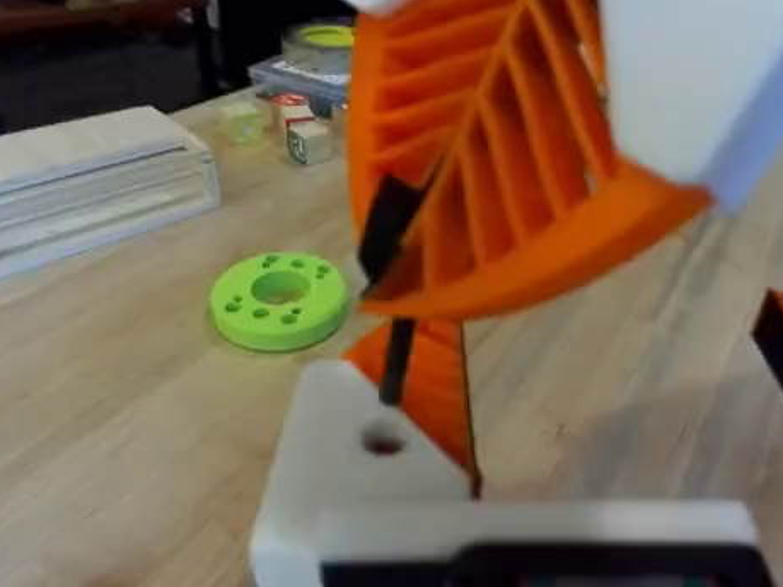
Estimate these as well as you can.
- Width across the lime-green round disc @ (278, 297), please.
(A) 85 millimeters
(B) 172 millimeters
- A
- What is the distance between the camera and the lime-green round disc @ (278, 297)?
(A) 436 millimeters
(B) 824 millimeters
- A
